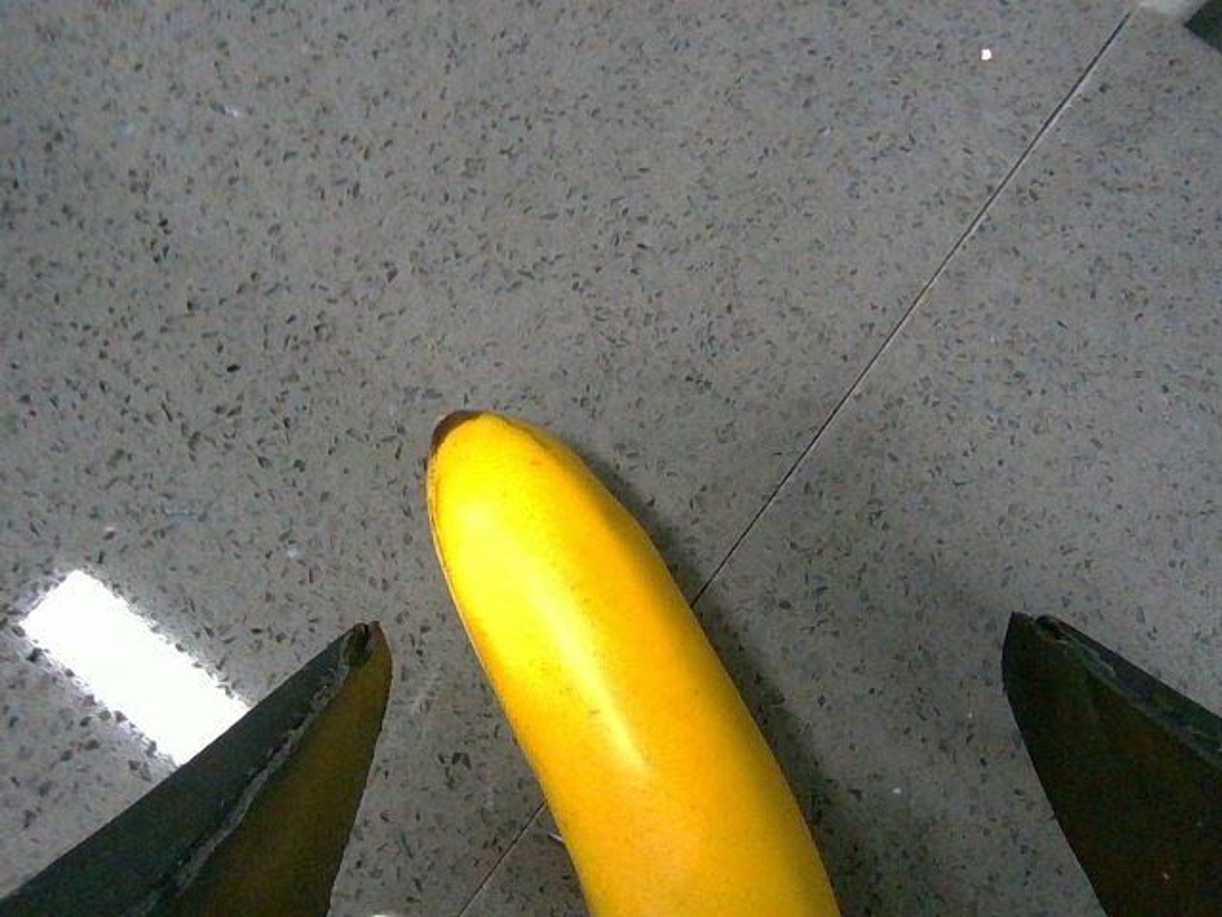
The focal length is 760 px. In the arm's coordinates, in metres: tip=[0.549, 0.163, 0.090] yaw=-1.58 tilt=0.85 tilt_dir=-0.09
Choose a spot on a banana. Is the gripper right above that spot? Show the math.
Banana: at (602, 686)
Where the gripper would land: (649, 652)
Gap right in the picture ≈ -0.007 m
Gap up in the picture ≈ -0.006 m
Picture right, in the arm's axes = (cos(yaw), sin(yaw)) = (cos(-1.58), sin(-1.58)) = (-0.009, -1.000)
Picture up, in the arm's axes = (-sin(yaw), cos(yaw)) = (1.000, -0.009)
Move = gap right × picture right + gap up × picture up = -0.007 × (-0.009, -1.000) + (-0.006) × (1.000, -0.009) = (-0.006, 0.007) m
Target = tip + move = (0.549, 0.163) + (-0.006, 0.007) = (0.543, 0.170) m
Distance to move = √((-0.006)² + 0.007²) = 0.009 m
Lined up (within 0.02 m)? 0.009 < 0.02, so yes
